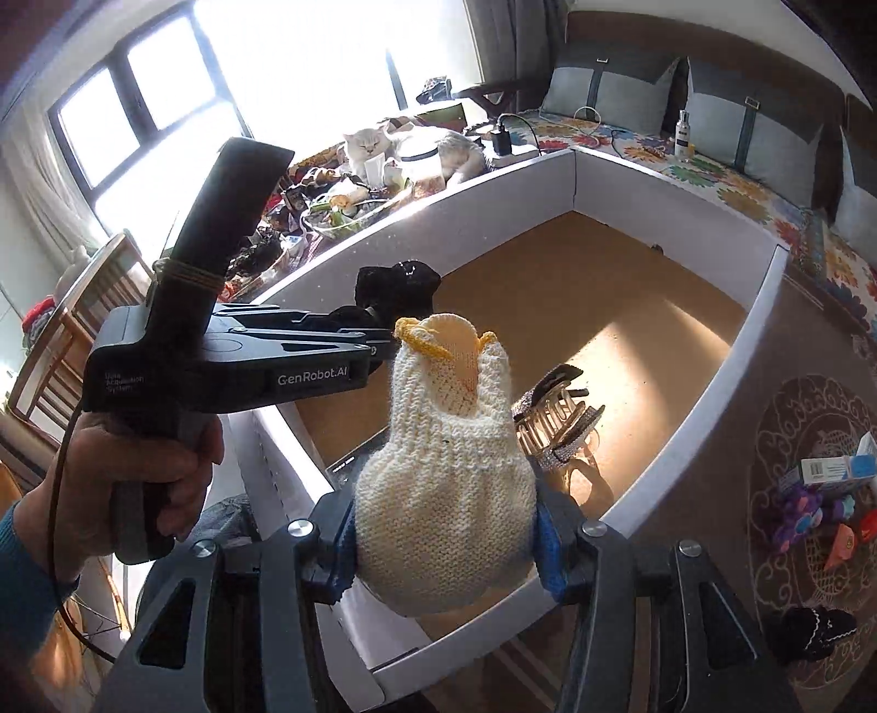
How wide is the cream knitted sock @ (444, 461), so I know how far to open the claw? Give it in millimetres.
50 millimetres wide.

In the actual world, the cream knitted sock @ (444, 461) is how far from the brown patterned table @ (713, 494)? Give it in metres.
I get 0.235 metres.

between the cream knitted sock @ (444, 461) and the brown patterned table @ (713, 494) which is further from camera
The brown patterned table is the farther one.

